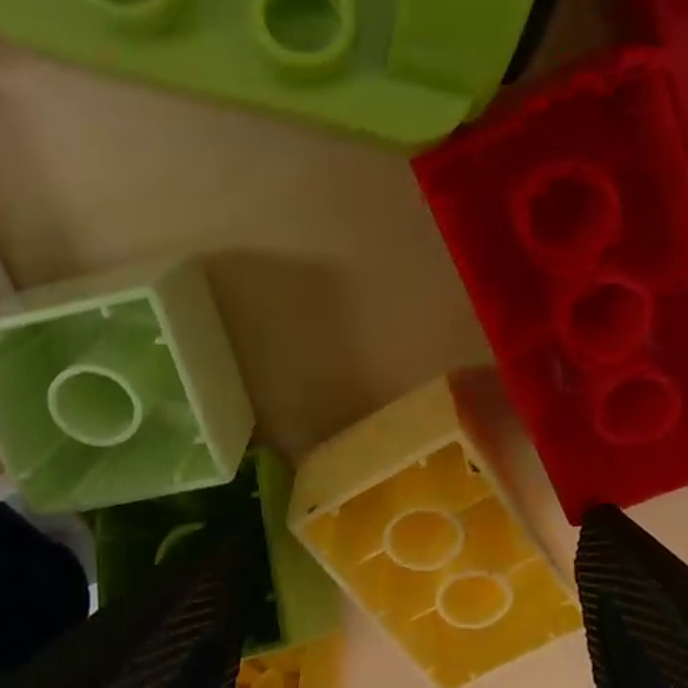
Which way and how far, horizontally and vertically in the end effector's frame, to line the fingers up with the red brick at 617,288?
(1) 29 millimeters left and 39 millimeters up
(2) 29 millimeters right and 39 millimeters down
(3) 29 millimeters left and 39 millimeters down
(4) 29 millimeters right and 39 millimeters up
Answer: (4) 29 millimeters right and 39 millimeters up
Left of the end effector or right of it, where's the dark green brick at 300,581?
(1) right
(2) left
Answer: (2) left
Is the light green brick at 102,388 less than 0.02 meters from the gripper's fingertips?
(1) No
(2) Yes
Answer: (1) No
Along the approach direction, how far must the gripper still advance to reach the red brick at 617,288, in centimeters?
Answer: 1.1 centimeters
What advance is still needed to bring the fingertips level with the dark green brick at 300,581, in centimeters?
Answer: 0.8 centimeters
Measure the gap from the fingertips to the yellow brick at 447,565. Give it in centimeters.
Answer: 1.2 centimeters
